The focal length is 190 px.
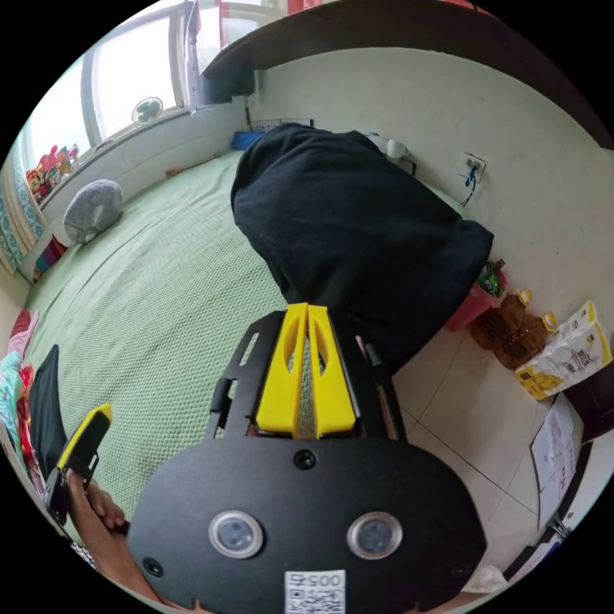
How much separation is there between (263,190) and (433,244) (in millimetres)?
201

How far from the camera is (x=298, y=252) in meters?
0.16

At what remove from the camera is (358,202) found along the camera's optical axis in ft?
0.55

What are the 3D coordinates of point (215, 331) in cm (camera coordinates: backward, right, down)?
(-25.7, -13.1, 3.5)

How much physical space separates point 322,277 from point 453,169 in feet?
2.75

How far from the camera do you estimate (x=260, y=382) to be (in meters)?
0.07

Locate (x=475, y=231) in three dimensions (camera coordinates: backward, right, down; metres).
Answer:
(-0.167, 0.202, -0.093)

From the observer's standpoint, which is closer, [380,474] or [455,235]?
[380,474]

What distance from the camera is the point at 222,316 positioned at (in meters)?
0.27

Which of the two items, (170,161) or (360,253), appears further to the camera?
(170,161)

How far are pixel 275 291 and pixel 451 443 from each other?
81.6 centimetres

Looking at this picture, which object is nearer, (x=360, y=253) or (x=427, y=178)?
(x=360, y=253)

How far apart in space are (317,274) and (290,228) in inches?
2.26

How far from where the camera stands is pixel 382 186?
0.18 m

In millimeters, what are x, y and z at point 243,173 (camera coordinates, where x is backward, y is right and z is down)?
(-249, -100, -206)

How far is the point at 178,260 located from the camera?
0.35 m

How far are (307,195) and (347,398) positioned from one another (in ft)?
0.61

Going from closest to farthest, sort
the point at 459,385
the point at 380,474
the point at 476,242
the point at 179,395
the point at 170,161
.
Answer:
1. the point at 380,474
2. the point at 476,242
3. the point at 179,395
4. the point at 459,385
5. the point at 170,161

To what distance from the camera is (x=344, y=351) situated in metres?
0.08

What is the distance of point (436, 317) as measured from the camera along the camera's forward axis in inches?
5.14

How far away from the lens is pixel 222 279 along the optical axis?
30.7 centimetres

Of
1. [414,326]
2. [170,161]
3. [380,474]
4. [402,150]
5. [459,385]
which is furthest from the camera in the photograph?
[170,161]

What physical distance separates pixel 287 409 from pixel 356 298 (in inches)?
3.81
